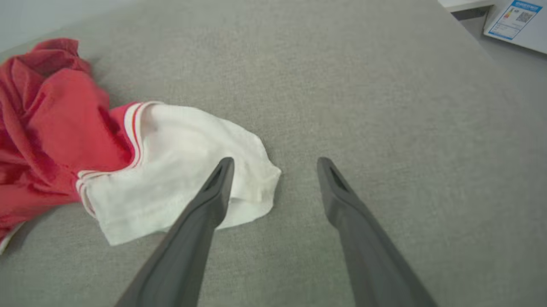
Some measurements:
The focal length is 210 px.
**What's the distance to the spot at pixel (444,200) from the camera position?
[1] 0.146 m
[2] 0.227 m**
1

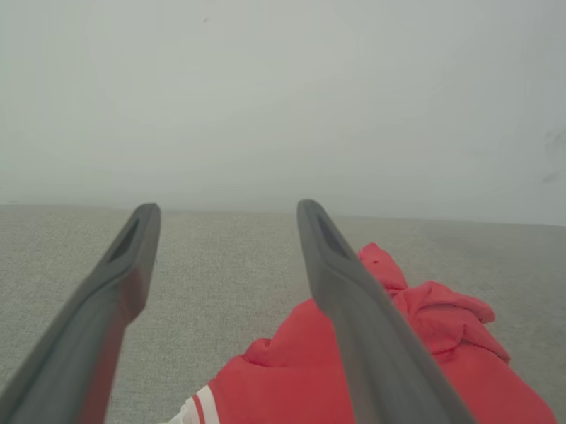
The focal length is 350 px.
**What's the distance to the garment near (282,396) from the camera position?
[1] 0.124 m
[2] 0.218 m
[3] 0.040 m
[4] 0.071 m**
2

